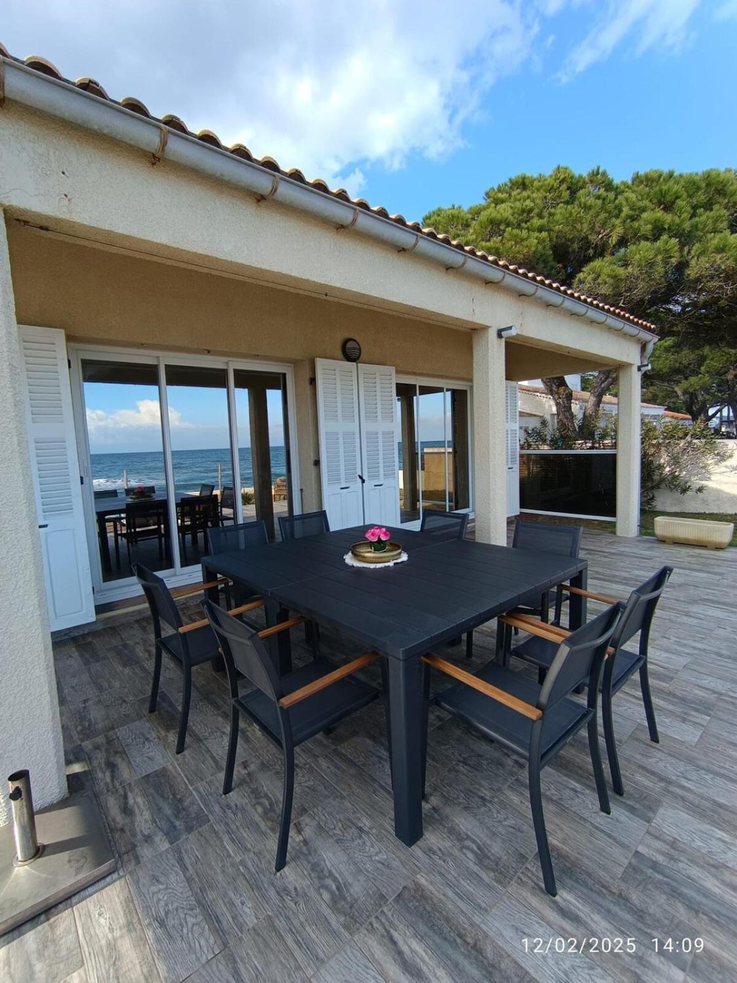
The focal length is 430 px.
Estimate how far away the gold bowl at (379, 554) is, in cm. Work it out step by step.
Edges: (349, 550), (402, 554)
True size: about 35.1 cm
Size in pixels = sqrt((402 - 349)^2 + (554 - 550)^2) = 53 px
Depth = focal length * true size / size in pixels = 430 * 35.1 / 53 = 284.8 cm
